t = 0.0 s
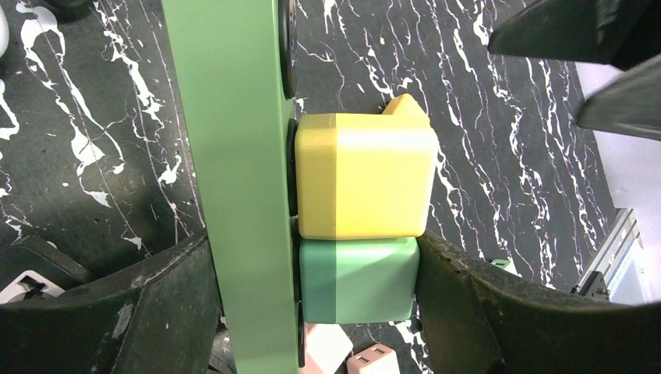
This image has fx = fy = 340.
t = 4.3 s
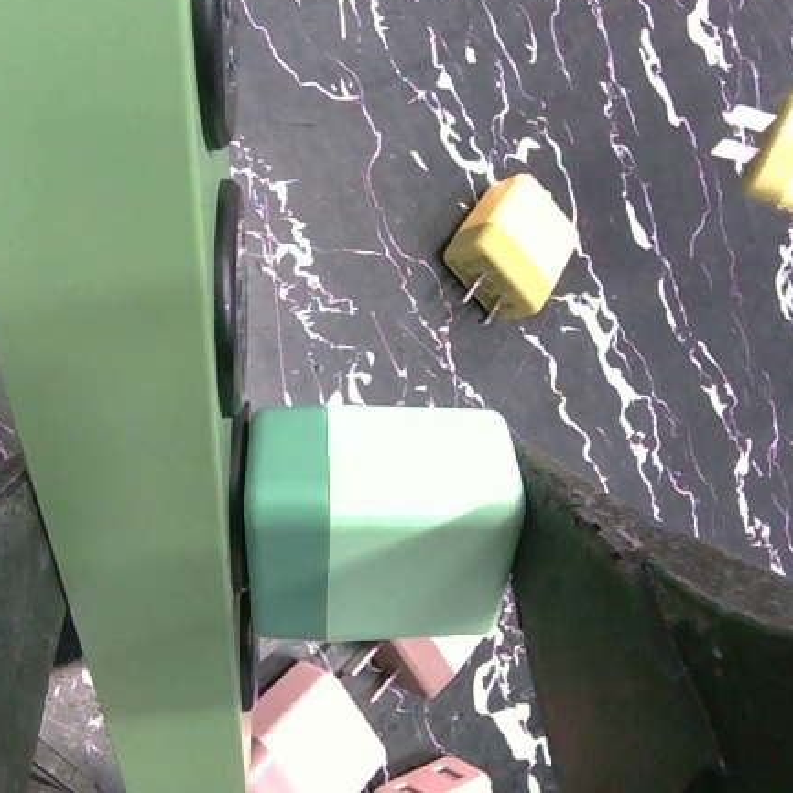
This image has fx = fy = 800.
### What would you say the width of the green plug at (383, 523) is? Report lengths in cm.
4.4 centimetres

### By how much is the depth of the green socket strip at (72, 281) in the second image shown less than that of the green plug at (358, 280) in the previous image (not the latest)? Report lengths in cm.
2.8 centimetres

